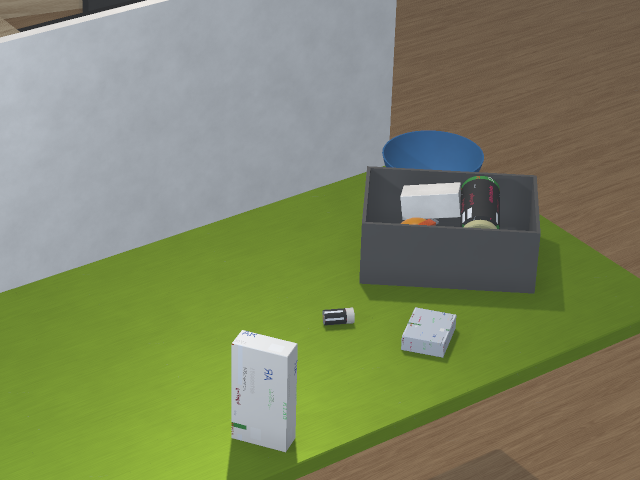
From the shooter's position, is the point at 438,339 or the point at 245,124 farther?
the point at 245,124

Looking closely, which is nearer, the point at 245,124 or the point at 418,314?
the point at 418,314

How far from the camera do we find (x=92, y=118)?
331.3 cm

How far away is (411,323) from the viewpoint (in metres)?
3.053

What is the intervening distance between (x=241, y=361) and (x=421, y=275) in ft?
1.782

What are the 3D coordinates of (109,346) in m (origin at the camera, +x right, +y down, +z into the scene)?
(-0.341, 0.172, 3.024)

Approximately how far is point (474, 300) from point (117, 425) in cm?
68.1

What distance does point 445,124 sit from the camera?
527.0 cm

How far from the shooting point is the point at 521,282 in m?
3.182

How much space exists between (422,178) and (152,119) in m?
0.505

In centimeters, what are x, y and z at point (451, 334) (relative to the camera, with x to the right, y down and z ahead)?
(21.6, 15.5, 306.4)

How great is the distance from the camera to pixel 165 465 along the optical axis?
2764 millimetres

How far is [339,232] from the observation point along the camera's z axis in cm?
334.9

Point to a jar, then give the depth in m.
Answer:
(480, 203), 3.199 m

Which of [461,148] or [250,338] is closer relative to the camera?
[250,338]

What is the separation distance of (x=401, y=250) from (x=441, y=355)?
0.758 feet

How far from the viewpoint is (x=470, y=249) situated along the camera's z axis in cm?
315.5

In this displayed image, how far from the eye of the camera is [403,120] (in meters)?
5.284
